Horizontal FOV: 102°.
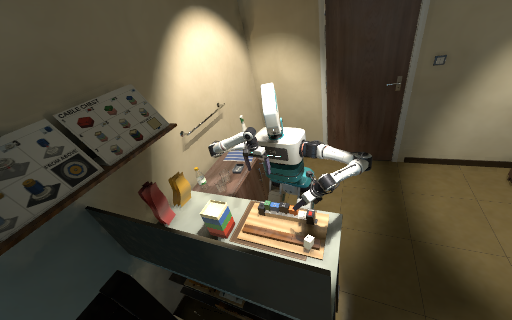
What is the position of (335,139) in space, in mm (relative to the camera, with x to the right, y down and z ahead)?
(1073, -277, 2828)

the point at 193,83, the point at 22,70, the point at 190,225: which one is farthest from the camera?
the point at 193,83

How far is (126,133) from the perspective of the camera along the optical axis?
1.090 metres

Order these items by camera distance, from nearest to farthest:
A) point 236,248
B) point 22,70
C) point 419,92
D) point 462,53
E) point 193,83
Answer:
point 236,248
point 22,70
point 193,83
point 462,53
point 419,92

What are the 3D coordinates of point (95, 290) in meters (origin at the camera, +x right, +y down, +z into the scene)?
(-0.887, 0.721, 1.158)

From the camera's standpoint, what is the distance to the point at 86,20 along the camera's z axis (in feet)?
3.436

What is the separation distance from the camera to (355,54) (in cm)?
217.6

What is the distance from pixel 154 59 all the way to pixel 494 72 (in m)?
2.842

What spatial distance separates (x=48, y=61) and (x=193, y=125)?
0.947 metres

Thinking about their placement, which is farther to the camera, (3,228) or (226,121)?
(226,121)

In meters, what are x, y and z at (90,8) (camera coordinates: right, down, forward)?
(-0.837, -0.766, 1.060)

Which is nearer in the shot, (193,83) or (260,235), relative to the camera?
(260,235)

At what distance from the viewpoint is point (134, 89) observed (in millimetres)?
1208

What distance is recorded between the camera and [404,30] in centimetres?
192.6

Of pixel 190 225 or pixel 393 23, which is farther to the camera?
pixel 393 23

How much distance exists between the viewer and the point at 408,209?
6.886ft

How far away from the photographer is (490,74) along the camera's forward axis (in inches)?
74.03

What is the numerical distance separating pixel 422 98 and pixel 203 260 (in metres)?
2.576

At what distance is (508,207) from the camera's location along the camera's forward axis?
190.5cm

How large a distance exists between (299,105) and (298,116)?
157mm

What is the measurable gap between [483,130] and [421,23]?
1289 mm

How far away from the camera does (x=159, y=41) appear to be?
4.701ft

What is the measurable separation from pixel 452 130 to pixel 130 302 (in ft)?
9.996
